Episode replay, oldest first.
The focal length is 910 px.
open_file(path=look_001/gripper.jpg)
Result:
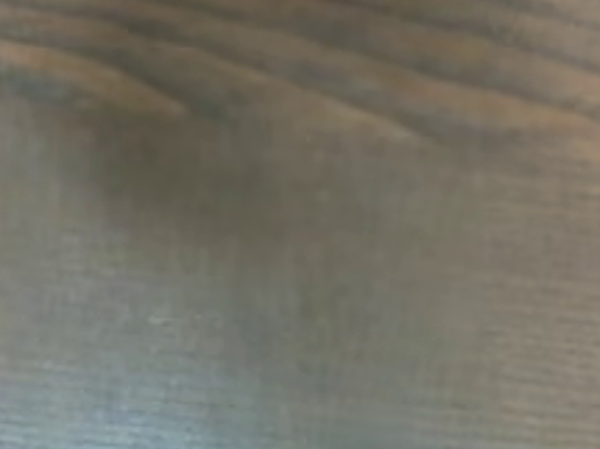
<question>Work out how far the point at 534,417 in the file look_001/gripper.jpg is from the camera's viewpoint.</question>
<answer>The estimated depth of the point at 534,417 in the file look_001/gripper.jpg from the camera is 285 mm.</answer>
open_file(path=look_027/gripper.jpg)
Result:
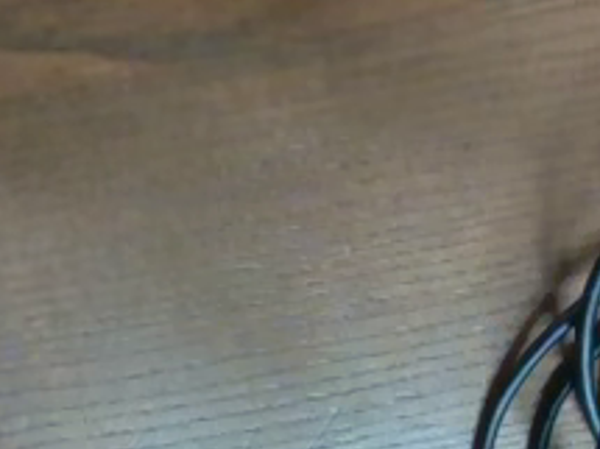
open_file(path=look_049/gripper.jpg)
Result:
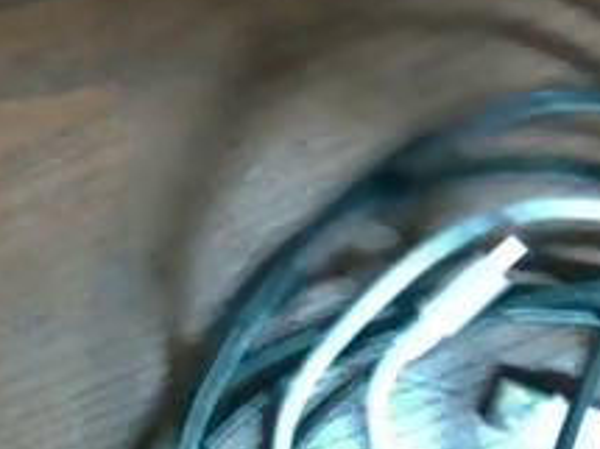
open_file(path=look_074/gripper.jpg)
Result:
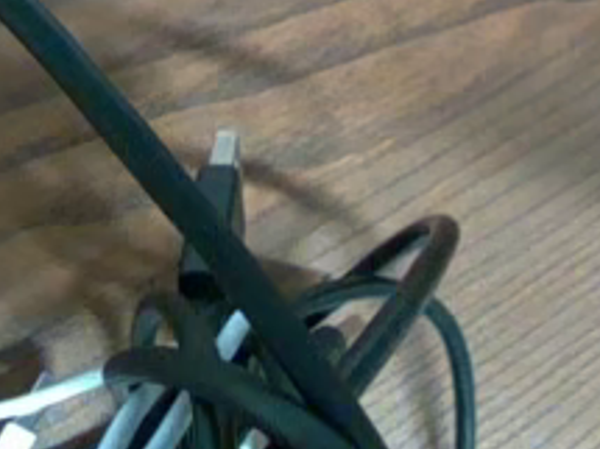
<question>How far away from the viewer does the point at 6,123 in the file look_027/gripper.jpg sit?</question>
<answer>The camera depth at the point at 6,123 in the file look_027/gripper.jpg is 227 mm.</answer>
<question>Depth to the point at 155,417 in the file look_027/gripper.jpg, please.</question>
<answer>The camera sees the point at 155,417 in the file look_027/gripper.jpg at a depth of 232 mm.</answer>
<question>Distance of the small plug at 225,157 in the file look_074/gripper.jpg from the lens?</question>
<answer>The small plug at 225,157 in the file look_074/gripper.jpg sits 203 mm from the camera.</answer>
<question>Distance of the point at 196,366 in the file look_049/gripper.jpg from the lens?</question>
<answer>Along the camera's viewing axis, the point at 196,366 in the file look_049/gripper.jpg is 195 mm out.</answer>
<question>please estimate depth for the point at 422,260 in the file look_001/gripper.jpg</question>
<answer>The point at 422,260 in the file look_001/gripper.jpg appears at a camera distance of 286 mm.</answer>
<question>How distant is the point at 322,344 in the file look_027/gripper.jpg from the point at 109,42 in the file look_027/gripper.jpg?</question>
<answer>The distance separating the point at 109,42 in the file look_027/gripper.jpg and the point at 322,344 in the file look_027/gripper.jpg is roughly 93 mm.</answer>
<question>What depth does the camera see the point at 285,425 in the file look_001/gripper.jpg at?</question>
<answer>The z-distance from the camera to the point at 285,425 in the file look_001/gripper.jpg is 278 mm.</answer>
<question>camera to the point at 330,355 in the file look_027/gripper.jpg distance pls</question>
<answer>In camera coordinates, the point at 330,355 in the file look_027/gripper.jpg has a depth of 235 mm.</answer>
